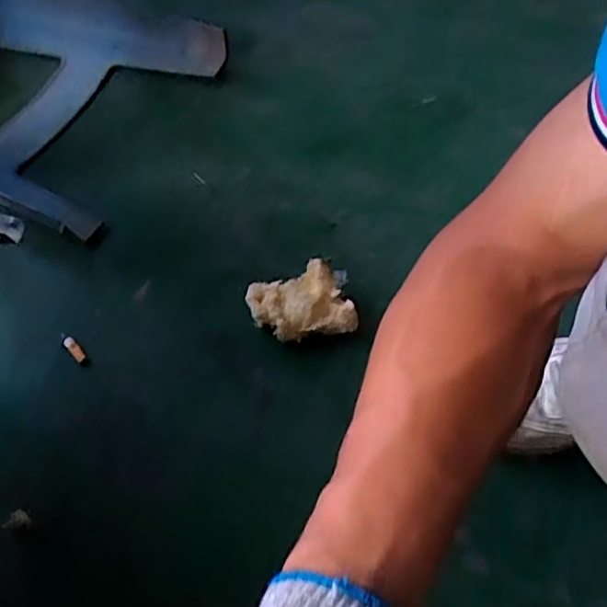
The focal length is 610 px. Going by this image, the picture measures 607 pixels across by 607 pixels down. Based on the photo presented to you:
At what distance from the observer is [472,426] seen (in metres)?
0.305

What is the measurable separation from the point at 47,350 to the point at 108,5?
60.7cm

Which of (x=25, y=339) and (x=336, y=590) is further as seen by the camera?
(x=25, y=339)

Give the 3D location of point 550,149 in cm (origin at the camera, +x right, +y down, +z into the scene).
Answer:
(12.1, -7.6, 30.1)

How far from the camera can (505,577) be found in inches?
19.75

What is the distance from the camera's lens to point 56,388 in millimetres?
612

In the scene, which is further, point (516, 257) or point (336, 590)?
point (516, 257)

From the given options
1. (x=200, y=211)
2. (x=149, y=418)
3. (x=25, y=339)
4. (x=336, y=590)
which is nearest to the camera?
(x=336, y=590)

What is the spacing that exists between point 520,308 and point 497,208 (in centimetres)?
5.5

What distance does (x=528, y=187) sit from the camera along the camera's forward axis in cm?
30.5

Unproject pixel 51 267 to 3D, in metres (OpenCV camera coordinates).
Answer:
(-0.287, -0.041, 0.697)

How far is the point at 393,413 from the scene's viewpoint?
0.301m

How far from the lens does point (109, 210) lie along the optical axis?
78.7 cm

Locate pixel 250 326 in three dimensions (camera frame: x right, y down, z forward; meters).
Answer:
(-0.054, 0.024, 0.624)

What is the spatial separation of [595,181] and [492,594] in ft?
1.248

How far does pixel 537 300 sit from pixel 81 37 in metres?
0.956

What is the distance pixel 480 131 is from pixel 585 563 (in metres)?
0.663

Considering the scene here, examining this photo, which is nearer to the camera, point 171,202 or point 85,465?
point 85,465

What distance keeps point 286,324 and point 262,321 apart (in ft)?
0.080

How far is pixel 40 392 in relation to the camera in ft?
2.009

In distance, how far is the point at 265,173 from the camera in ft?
2.449

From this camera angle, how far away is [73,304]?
684mm

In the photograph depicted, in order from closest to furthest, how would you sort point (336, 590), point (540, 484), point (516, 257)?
point (336, 590) < point (516, 257) < point (540, 484)
